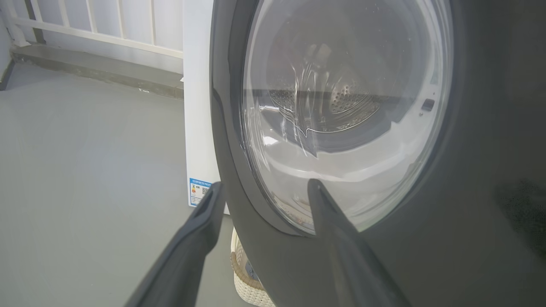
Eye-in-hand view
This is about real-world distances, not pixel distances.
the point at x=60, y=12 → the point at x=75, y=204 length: 1123 mm
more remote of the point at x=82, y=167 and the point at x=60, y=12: the point at x=60, y=12
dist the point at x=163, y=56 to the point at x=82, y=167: 788 mm
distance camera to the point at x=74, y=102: 944 mm
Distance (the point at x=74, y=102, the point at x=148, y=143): 496 mm
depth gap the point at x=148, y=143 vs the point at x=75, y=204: 270 mm
